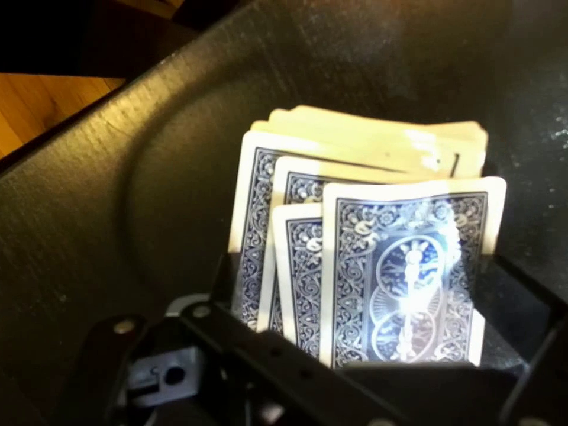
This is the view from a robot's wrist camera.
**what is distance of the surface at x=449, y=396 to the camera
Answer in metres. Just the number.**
0.087

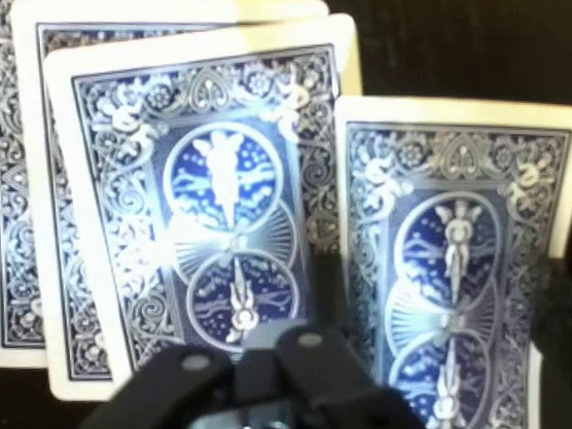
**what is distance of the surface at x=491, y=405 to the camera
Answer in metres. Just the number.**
0.174

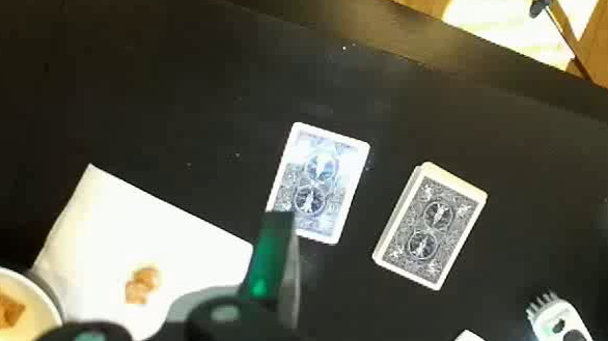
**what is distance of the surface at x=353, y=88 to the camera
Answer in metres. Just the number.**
0.608

